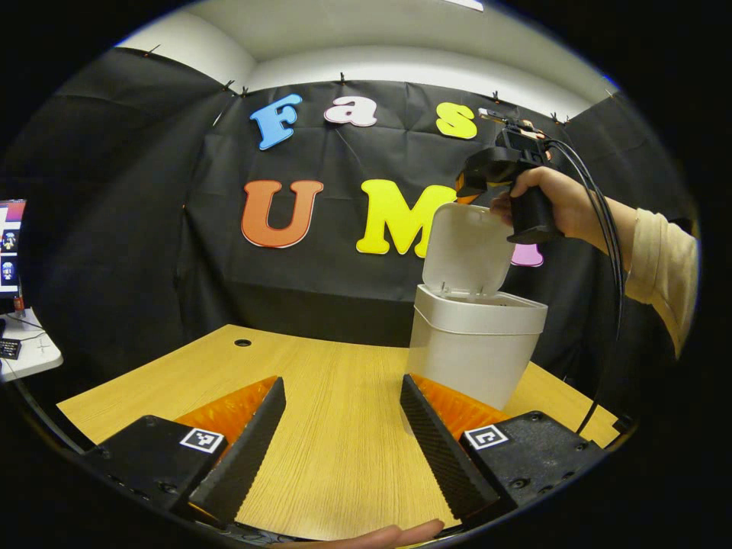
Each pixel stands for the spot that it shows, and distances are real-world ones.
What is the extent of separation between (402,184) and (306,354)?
2.276ft

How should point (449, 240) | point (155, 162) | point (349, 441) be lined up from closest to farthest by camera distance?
point (349, 441), point (449, 240), point (155, 162)

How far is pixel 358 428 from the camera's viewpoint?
0.314m

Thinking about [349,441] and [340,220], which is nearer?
[349,441]

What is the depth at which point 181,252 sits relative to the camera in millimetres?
710

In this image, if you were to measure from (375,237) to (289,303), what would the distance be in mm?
380

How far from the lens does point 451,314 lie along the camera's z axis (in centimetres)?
27.0

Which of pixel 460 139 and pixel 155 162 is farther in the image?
pixel 460 139

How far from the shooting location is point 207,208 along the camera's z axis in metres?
0.730

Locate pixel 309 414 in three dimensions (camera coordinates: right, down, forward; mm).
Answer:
(-89, 264, 336)

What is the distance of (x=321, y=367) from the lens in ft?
1.737

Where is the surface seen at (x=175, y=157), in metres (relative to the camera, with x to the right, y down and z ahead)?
(-0.686, -0.509, 0.596)

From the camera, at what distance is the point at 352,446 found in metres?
0.267

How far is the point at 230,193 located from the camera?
2.445 ft

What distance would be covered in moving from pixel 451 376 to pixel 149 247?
91.5 centimetres

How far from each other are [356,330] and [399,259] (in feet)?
0.992

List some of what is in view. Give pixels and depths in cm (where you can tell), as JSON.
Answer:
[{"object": "cable", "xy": [611, 252]}, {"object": "wooden table", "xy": [332, 427], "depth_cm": 31.0}, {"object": "white desktop bin", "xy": [473, 351], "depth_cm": 27.0}, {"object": "small white side table", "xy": [24, 351]}]

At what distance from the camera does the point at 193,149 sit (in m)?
0.671
